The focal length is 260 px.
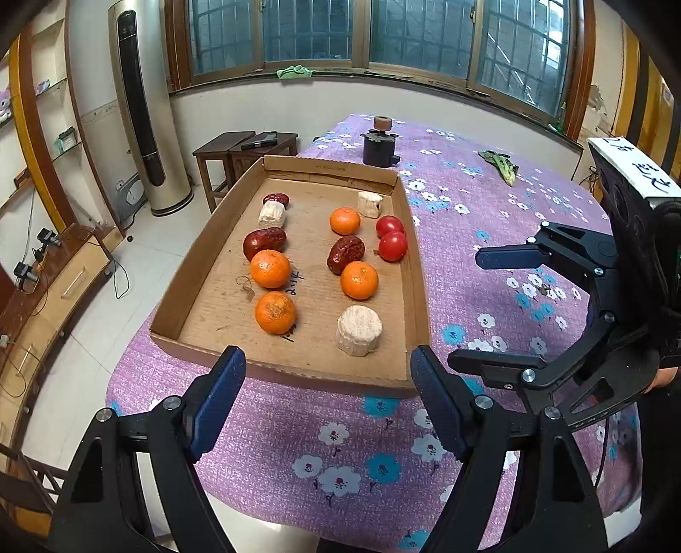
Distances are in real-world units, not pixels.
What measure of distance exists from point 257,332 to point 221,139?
5.272 feet

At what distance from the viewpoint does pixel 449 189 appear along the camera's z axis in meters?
0.39

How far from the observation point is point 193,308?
0.710ft

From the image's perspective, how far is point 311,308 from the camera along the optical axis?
0.737ft

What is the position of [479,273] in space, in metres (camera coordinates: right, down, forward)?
(0.176, -0.006, 0.268)

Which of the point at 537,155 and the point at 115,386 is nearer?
the point at 115,386

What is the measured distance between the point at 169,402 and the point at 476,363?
0.14 meters

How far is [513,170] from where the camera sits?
0.47 metres

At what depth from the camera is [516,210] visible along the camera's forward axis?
1.216ft

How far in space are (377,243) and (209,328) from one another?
0.20m

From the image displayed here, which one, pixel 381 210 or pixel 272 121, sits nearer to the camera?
pixel 381 210

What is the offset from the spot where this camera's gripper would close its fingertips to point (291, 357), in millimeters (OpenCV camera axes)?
(-28, 26, 64)

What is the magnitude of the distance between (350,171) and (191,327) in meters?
0.29

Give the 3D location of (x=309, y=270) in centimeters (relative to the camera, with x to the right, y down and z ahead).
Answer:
(-1.7, -0.8, 25.3)

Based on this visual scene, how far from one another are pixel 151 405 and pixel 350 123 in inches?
28.88

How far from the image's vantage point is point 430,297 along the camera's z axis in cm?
24.6

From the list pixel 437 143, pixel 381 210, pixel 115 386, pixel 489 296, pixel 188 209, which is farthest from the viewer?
pixel 188 209

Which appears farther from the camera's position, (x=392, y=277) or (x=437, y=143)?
(x=437, y=143)

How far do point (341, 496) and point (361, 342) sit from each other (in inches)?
4.39

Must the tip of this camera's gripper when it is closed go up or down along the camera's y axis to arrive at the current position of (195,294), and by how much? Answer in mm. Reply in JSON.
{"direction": "up", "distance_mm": 21}

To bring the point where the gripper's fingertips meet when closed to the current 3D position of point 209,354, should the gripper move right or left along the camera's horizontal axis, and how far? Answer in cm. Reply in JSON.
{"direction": "left", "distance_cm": 7.6}

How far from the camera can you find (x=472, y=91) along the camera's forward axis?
3.194 feet

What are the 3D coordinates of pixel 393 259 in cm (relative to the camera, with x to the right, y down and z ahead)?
(6.7, -2.0, 26.4)

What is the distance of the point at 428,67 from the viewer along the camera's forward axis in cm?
104.1

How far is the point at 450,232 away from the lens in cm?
31.8

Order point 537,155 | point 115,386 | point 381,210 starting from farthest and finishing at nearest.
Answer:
point 537,155, point 381,210, point 115,386

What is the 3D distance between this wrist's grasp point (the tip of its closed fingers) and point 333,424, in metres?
0.07
